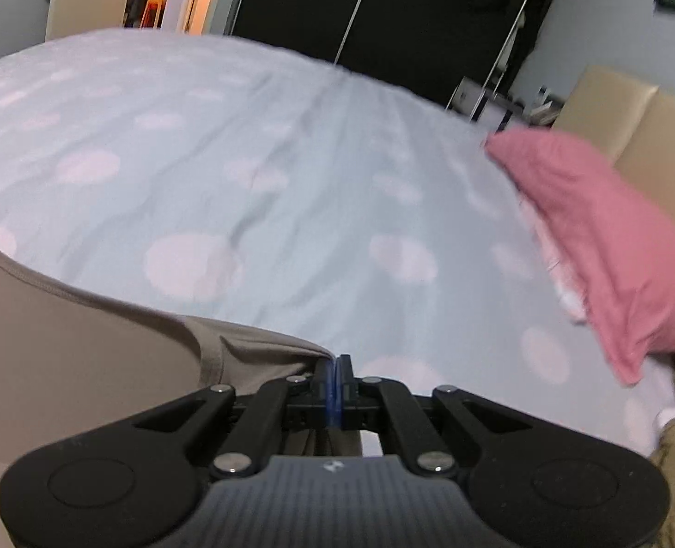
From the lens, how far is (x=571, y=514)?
3.5cm

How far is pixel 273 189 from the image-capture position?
330 mm

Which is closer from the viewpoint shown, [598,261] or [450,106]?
[598,261]

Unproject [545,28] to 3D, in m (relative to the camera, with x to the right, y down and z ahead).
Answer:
(1.331, -1.575, 1.484)

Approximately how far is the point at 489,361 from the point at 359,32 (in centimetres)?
218.1

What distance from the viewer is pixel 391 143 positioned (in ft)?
1.891

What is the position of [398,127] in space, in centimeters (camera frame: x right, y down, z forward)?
(12.9, -31.2, 68.2)

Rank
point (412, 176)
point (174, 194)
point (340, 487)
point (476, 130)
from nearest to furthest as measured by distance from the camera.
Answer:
point (340, 487) < point (174, 194) < point (412, 176) < point (476, 130)

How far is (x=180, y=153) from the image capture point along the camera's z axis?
1.071 feet

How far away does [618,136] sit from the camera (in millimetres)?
798

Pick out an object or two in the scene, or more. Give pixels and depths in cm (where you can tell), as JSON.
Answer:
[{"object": "pink pillow", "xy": [618, 246], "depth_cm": 40.3}, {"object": "tan headboard", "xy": [628, 122]}]

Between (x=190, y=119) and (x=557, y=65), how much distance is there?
1947 mm

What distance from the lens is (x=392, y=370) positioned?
0.219 m

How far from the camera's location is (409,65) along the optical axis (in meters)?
1.866

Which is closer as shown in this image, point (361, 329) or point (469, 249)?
point (361, 329)

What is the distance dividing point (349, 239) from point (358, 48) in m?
2.069

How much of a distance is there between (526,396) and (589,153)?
2.282ft

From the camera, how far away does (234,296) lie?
0.220 meters
